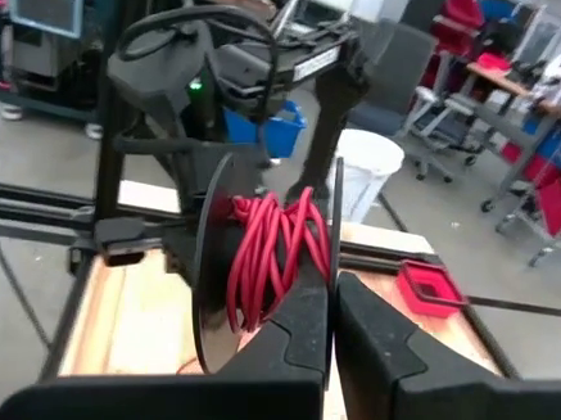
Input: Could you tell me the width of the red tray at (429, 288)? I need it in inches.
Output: About 5 inches.
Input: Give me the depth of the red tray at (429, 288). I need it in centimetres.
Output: About 88 centimetres.
